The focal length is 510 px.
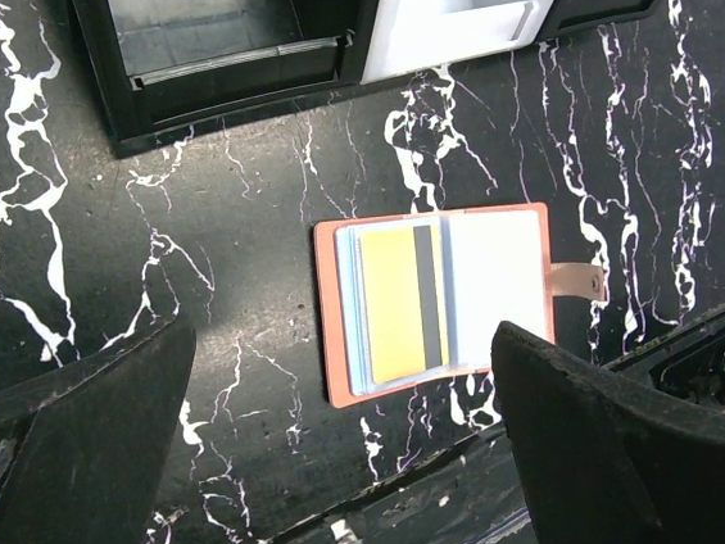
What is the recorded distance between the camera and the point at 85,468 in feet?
0.29

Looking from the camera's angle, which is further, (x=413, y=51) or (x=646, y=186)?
(x=646, y=186)

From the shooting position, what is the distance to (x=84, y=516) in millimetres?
88

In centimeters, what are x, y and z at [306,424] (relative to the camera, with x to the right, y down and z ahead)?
(-3.2, 8.5, 28.1)

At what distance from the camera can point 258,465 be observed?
27.0 cm

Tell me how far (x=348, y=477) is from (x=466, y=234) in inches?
6.33

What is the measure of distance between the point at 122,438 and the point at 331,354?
0.18 meters

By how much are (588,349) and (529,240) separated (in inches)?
4.87

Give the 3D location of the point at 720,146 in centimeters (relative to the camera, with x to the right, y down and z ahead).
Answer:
(31.7, -11.1, 44.9)

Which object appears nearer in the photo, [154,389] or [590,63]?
[154,389]

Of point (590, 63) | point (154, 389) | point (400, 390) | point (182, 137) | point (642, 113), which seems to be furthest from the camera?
point (642, 113)

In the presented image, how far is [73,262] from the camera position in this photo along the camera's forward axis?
0.22m

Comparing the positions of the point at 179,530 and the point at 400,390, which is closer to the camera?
the point at 179,530

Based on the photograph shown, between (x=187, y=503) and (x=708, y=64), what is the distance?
20.39 inches

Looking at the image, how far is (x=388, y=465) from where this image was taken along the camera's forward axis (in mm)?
308

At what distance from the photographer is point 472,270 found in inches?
12.21

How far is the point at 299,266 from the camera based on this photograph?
0.27 metres

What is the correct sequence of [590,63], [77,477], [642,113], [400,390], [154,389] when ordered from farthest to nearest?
1. [642,113]
2. [590,63]
3. [400,390]
4. [154,389]
5. [77,477]

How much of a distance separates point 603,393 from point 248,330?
0.20 m

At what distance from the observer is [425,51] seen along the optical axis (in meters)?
0.26

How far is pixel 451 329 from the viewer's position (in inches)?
12.11

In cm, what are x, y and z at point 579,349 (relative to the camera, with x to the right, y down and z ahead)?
(16.2, 5.8, 38.1)

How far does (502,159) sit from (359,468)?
21.5 centimetres
